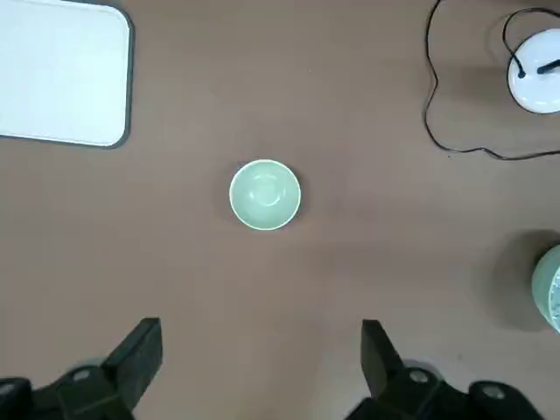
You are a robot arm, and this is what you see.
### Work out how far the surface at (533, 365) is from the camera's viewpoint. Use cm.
Looking through the camera, the surface at (533, 365) is about 67.1cm away.

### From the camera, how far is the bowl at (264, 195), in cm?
The camera sees the bowl at (264, 195) at a depth of 62.3cm.

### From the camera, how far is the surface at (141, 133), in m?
From where the picture was taken, the surface at (141, 133) is about 0.619m away.

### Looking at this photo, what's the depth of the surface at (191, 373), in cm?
Looking through the camera, the surface at (191, 373) is about 68.2cm away.

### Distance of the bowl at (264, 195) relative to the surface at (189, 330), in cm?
distance from the surface at (189, 330) to the bowl at (264, 195) is roughly 30.8cm

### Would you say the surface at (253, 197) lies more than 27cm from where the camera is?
Yes.

